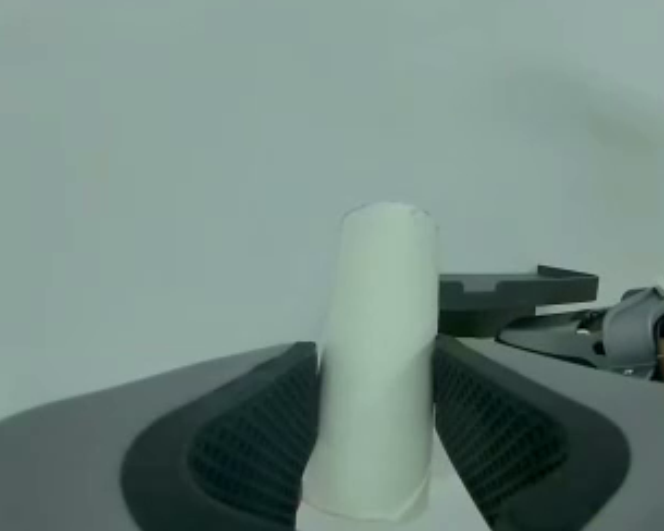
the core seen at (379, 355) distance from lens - 4.7 inches
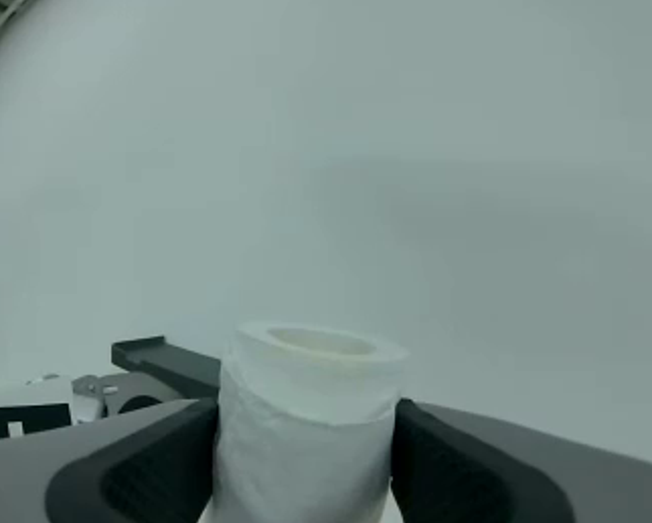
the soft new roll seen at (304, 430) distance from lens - 2.8 inches
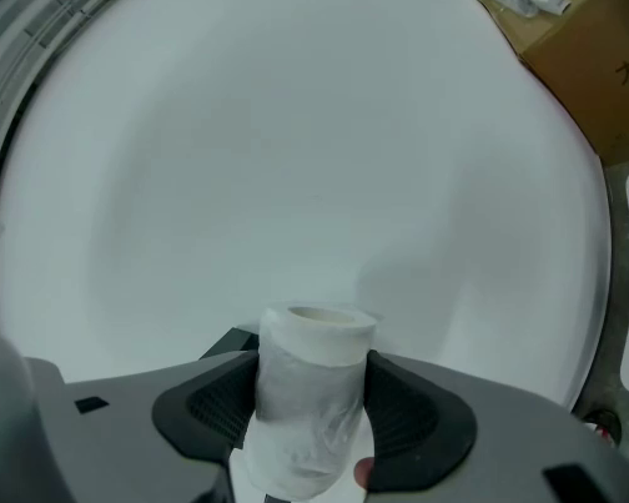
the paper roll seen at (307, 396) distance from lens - 2.7 inches
